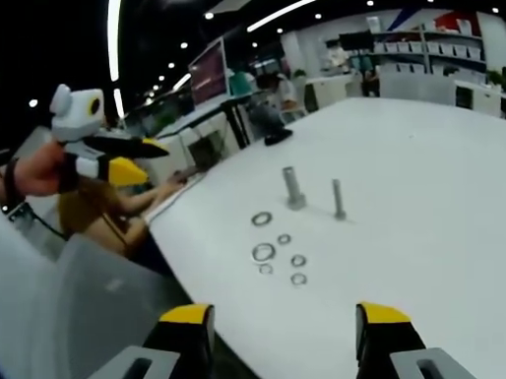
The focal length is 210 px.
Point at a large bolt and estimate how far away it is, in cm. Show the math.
Pixel: (293, 186)
Edge pixels: (290, 166), (298, 209)
Size in the image = sqrt((298 - 290)^2 + (209 - 166)^2) = 44 px
True size: about 7.0 cm
Depth = focal length * true size / size in the image = 210 * 7.0 / 44 = 33.4 cm
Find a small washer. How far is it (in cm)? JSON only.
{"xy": [284, 237], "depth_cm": 29.4}
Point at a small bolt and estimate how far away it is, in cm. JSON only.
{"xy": [339, 200], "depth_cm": 28.3}
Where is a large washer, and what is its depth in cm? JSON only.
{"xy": [263, 219], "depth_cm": 34.3}
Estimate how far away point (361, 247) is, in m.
0.240
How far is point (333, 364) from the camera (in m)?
0.144
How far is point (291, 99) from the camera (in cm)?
197.2
